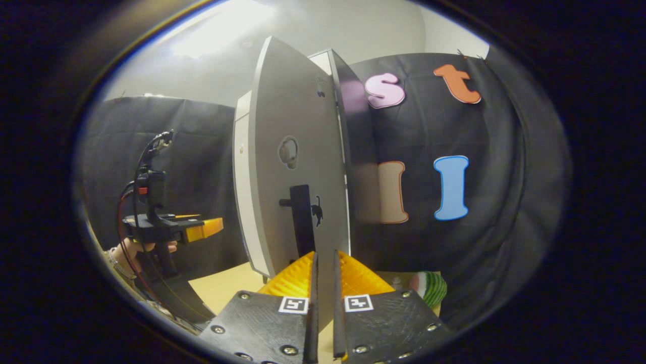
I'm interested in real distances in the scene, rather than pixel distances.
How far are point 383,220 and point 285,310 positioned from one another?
1.924 ft

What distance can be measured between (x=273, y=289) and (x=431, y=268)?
28.06 inches

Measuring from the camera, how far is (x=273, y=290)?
84 millimetres

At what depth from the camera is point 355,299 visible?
0.07m

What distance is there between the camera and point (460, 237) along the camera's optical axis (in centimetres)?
43.7

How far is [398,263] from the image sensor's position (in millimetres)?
584

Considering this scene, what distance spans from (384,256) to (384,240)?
83 millimetres

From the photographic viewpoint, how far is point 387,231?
0.59 m

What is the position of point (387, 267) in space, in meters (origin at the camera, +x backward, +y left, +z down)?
(-0.599, -0.280, 0.332)

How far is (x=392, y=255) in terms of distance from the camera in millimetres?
589

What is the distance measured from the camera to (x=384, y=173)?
56.5 cm

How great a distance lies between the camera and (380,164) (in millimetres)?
566

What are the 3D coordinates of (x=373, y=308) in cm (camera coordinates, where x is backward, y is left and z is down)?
(-6.1, -2.6, 6.1)

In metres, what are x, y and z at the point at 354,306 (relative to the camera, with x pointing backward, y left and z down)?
(-0.064, -0.017, 0.061)

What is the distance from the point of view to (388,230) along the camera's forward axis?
1.920ft
